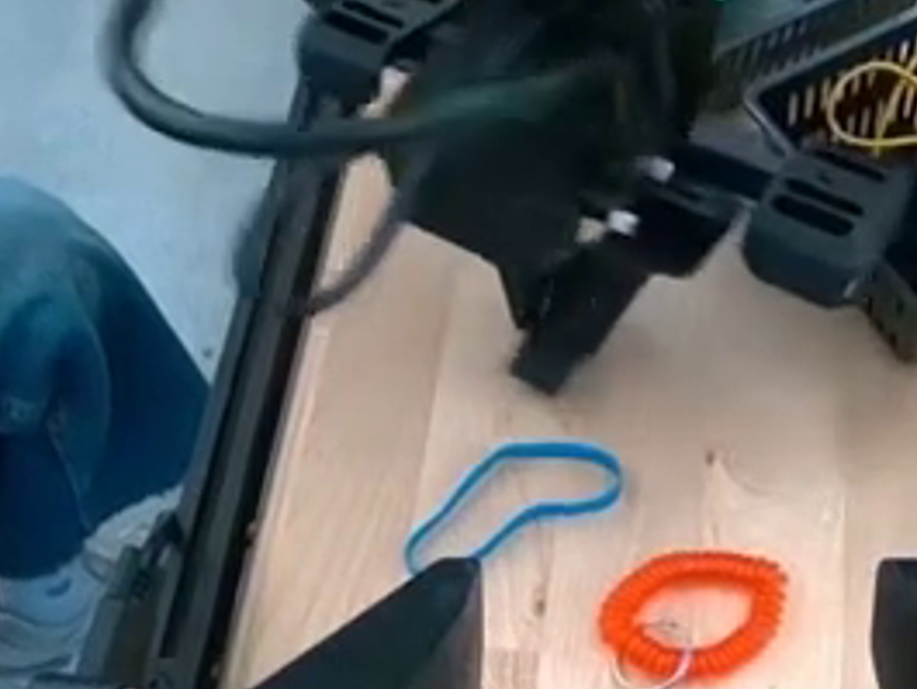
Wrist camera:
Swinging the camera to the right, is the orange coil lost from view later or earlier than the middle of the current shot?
later

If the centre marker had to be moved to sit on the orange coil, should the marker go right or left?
right

